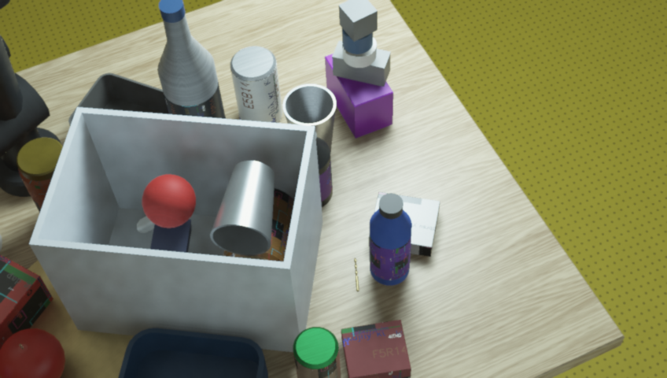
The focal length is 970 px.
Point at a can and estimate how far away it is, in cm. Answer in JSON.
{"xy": [256, 85], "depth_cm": 137.2}
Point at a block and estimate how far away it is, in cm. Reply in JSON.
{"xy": [358, 18], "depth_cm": 129.8}
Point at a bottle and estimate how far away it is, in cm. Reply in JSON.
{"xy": [186, 68], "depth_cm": 125.6}
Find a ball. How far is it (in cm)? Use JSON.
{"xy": [168, 201], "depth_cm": 118.4}
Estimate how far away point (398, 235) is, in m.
1.212
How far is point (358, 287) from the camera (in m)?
1.303
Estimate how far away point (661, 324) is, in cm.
227.2
